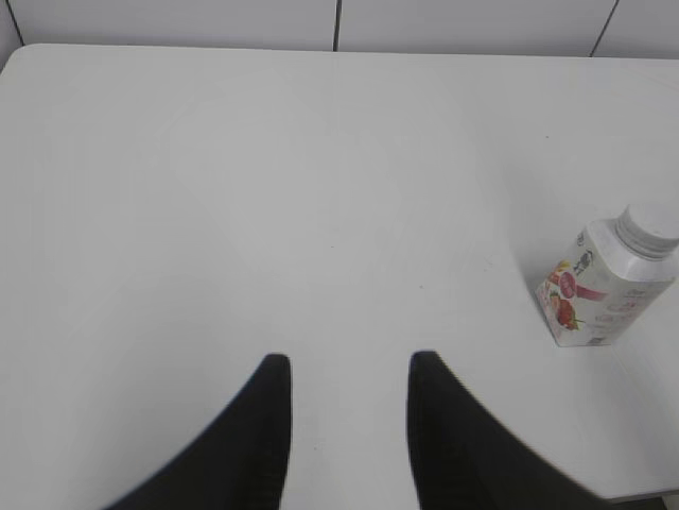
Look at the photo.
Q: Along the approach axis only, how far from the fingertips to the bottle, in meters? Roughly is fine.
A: 0.23 m
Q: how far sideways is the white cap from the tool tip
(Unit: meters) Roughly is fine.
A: 0.20 m right
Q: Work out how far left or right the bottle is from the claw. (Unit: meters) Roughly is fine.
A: 0.19 m right
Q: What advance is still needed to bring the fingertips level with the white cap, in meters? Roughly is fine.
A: 0.22 m
